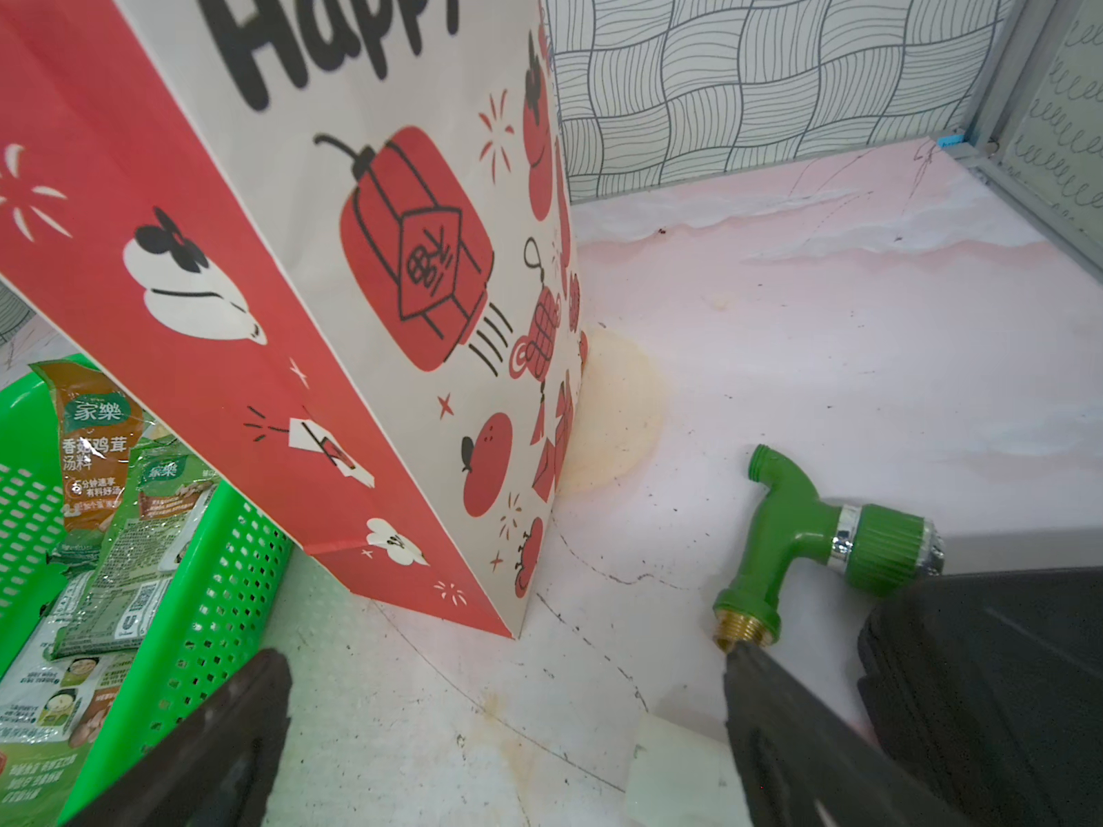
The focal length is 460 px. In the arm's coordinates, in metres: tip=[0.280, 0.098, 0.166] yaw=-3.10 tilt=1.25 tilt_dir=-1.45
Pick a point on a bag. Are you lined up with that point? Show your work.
Bag: at (265, 187)
Where the gripper would land if it went straight down: (581, 785)
Error right in the image ≈ -0.027 m
Error up in the image ≈ 0.054 m
Image right, in the arm's axes = (cos(yaw), sin(yaw)) = (cos(-3.10), sin(-3.10)) = (-0.999, -0.042)
Image up, in the arm's axes = (-sin(yaw), cos(yaw)) = (0.042, -0.999)
Move = error right × image right + error up × image up = -0.027 × (-0.999, -0.042) + 0.054 × (0.042, -0.999) = (0.029, -0.053) m
Goal = tip + move = (0.280, 0.098) + (0.029, -0.053) = (0.309, 0.045) m
Length of the move = √(0.029² + (-0.053)²) = 0.060 m
Lined up (within 0.02 m)? 0.060 ≥ 0.02, so no
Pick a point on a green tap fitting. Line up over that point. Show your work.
Green tap fitting: at (880, 544)
Where the gripper would land if it went straight down: (581, 785)
Error right in the image ≈ 0.141 m
Error up in the image ≈ 0.070 m
Image right, in the arm's axes = (cos(yaw), sin(yaw)) = (cos(-3.10), sin(-3.10)) = (-0.999, -0.042)
Image up, in the arm's axes = (-sin(yaw), cos(yaw)) = (0.042, -0.999)
Move = error right × image right + error up × image up = 0.141 × (-0.999, -0.042) + 0.070 × (0.042, -0.999) = (-0.138, -0.076) m
Goal = tip + move = (0.280, 0.098) + (-0.138, -0.076) = (0.142, 0.022) m
Length of the move = √((-0.138)² + (-0.076)²) = 0.158 m
Lined up already (within 0.02 m)? 0.158 ≥ 0.02, so no
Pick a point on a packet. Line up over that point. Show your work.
Packet: at (99, 415)
Where the gripper would land if it went straight down: (581, 785)
Error right in the image ≈ -0.330 m
Error up in the image ≈ 0.204 m
Image right, in the arm's axes = (cos(yaw), sin(yaw)) = (cos(-3.10), sin(-3.10)) = (-0.999, -0.042)
Image up, in the arm's axes = (-sin(yaw), cos(yaw)) = (0.042, -0.999)
Move = error right × image right + error up × image up = -0.330 × (-0.999, -0.042) + 0.204 × (0.042, -0.999) = (0.338, -0.190) m
Goal = tip + move = (0.280, 0.098) + (0.338, -0.190) = (0.618, -0.092) m
Length of the move = √(0.338² + (-0.190)²) = 0.388 m
Lined up already (within 0.02 m)? 0.388 ≥ 0.02, so no
